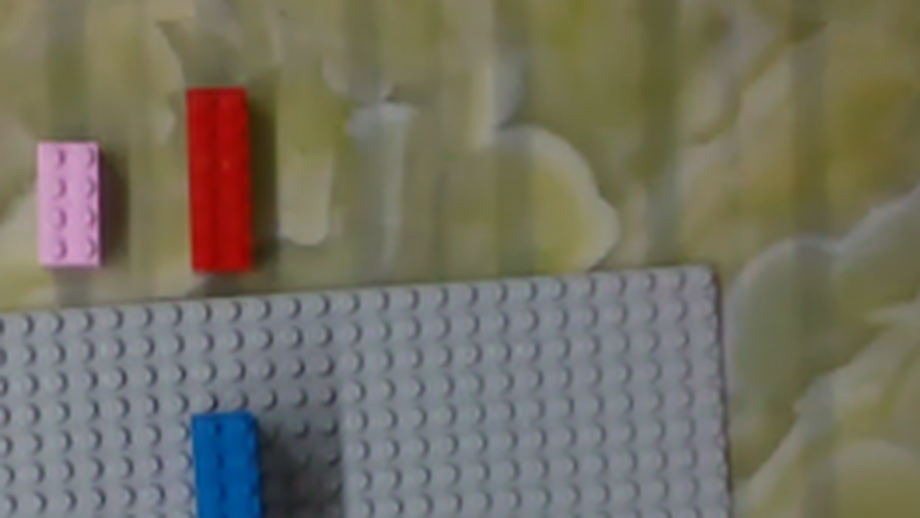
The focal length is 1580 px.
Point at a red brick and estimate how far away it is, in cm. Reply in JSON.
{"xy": [222, 176], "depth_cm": 41.2}
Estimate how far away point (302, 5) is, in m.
0.421
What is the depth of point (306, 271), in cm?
42.1
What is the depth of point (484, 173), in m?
0.422
